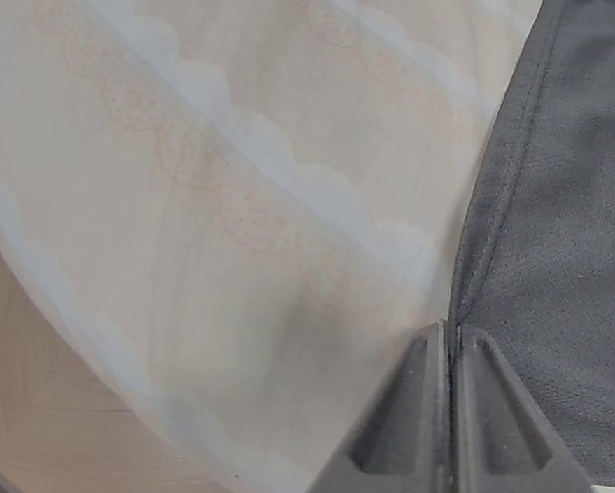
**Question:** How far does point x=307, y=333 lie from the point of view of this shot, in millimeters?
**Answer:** 106

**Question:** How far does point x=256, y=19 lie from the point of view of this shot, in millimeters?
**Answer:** 128

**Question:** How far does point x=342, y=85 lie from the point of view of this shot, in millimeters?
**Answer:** 126

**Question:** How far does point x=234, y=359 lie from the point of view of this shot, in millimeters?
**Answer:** 104

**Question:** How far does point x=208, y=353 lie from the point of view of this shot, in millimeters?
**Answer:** 104

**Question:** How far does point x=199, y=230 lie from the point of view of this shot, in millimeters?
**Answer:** 110

